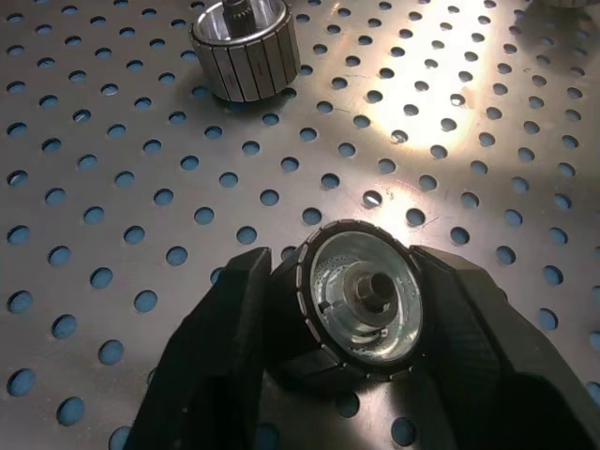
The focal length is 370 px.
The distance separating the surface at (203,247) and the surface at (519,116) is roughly 142 mm.
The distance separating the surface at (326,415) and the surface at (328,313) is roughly 33 mm.
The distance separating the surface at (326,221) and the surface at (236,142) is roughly 48 mm.
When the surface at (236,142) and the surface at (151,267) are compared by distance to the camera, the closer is the surface at (151,267).
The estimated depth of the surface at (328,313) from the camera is 86 mm.
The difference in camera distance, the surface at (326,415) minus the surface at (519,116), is -59 mm.
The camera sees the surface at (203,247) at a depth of 121 mm.
